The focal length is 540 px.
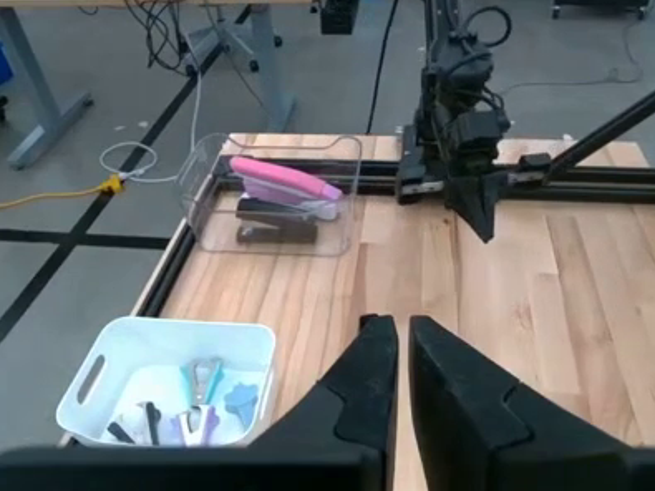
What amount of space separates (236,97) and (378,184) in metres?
2.426

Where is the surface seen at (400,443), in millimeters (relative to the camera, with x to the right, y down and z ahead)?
(77, 207, 554)

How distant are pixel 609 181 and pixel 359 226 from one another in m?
0.411

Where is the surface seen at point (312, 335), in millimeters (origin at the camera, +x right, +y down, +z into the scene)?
(-17, 113, 671)

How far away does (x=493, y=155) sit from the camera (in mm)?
612

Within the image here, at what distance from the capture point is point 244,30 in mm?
3657

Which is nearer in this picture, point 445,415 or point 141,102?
point 445,415

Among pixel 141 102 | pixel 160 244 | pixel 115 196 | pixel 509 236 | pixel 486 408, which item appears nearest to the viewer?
pixel 486 408

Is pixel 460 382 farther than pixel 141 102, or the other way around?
pixel 141 102

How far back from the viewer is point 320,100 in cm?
302.6

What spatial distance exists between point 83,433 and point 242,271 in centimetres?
30.5

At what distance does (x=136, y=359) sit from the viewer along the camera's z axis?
63.2 cm

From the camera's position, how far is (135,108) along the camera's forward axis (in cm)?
311.2

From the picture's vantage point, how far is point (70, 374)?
1719 mm

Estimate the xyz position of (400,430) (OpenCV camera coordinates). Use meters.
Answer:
(0.078, 0.197, 0.565)

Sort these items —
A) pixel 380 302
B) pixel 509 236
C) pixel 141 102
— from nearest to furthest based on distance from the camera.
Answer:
pixel 380 302, pixel 509 236, pixel 141 102

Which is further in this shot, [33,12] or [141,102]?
[33,12]

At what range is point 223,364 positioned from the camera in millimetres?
621

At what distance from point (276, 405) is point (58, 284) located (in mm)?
1721

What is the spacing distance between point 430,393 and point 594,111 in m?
2.977

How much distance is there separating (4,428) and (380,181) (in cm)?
139.9

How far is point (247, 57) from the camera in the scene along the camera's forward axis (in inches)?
138.52

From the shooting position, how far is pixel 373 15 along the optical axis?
157.99 inches
